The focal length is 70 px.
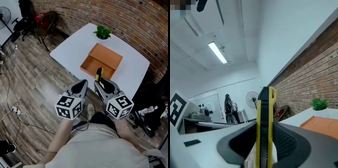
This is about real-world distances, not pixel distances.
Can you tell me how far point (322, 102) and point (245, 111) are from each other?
326.8 cm

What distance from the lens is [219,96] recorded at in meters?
3.355

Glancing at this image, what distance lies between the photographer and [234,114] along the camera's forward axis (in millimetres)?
2387

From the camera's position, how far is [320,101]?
0.310 meters

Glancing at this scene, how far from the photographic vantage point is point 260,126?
0.311ft

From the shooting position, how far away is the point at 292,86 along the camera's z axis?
3.588 feet

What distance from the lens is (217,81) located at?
138.18 inches

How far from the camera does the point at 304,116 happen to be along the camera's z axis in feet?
1.495

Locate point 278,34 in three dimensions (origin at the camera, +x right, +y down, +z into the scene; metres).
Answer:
(0.369, -0.835, 0.922)

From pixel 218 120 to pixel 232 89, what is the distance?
197.2 centimetres

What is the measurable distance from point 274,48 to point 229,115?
2.438 m

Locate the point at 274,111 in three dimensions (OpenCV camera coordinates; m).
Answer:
(0.703, 0.961, 2.077)

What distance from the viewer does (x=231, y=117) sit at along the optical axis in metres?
2.179

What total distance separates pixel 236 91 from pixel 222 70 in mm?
1477

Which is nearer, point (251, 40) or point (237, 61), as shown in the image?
point (251, 40)

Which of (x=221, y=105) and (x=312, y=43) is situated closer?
(x=312, y=43)

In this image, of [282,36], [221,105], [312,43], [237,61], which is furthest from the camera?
[237,61]

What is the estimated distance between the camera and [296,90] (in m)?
0.996

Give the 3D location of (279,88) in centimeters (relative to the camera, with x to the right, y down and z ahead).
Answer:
(72.3, 11.2, 177.7)

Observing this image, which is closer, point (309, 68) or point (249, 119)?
point (309, 68)

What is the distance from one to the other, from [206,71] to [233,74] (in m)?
1.805

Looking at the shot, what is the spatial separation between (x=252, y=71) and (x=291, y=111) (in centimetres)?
282.8

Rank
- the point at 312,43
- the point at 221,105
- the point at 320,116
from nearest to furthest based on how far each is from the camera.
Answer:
the point at 320,116, the point at 312,43, the point at 221,105
